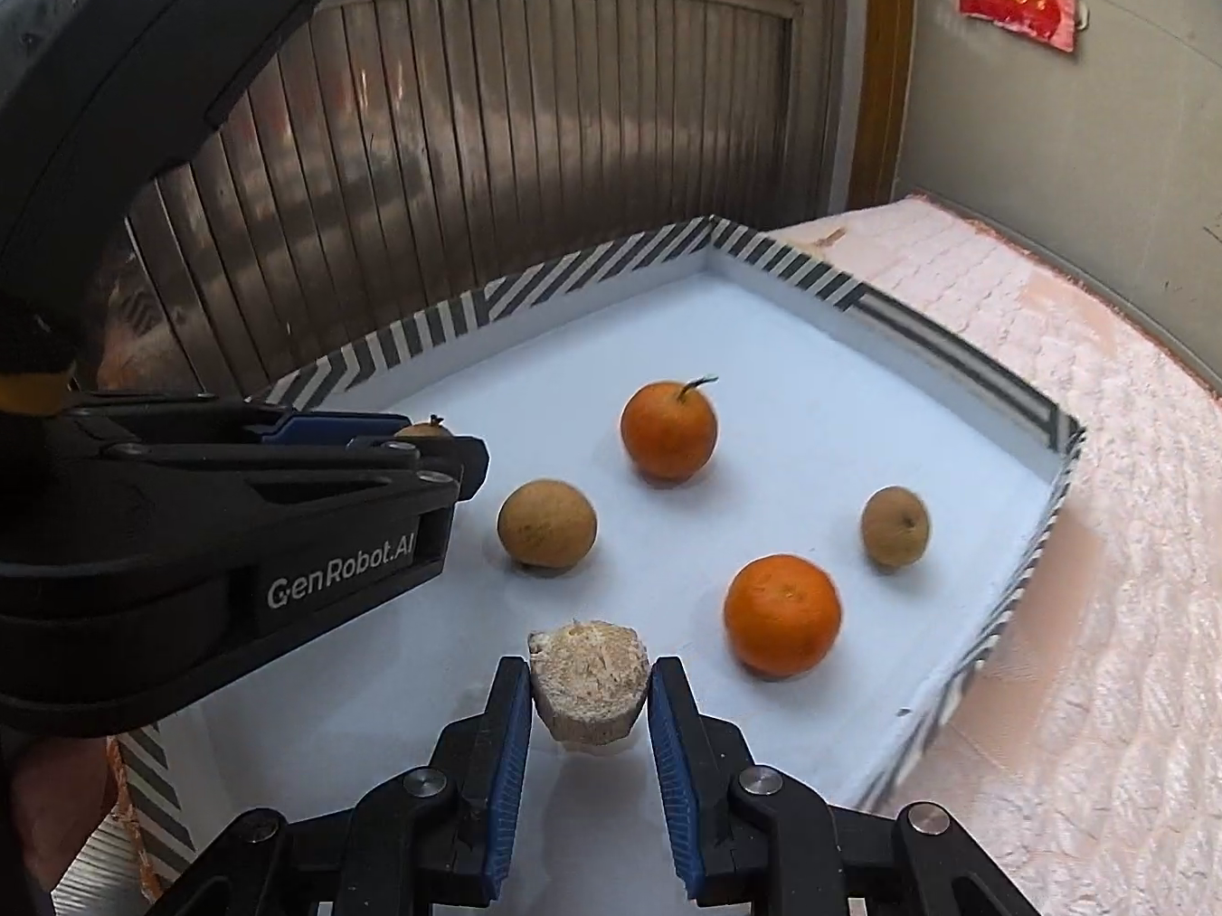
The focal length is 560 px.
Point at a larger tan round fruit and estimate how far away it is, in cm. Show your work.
Position in the image: (545, 524)
Edges: (502, 504), (591, 549)
Span in the image = √((591 − 502)² + (549 − 504)²) = 100 px
True span ≈ 2.8 cm
Depth = focal length × true span ÷ span in the image = 560 × 2.8 ÷ 100 = 15.7 cm
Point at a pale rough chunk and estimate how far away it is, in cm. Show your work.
Position in the image: (589, 686)
Edges: (577, 621), (609, 743)
Span in the image = √((609 − 577)² + (743 − 621)²) = 126 px
True span ≈ 2.7 cm
Depth = focal length × true span ÷ span in the image = 560 × 2.7 ÷ 126 = 12.0 cm
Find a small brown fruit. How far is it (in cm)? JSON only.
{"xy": [894, 526], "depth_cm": 14.9}
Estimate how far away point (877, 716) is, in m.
0.132
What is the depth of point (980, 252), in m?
0.366
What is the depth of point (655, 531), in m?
0.176
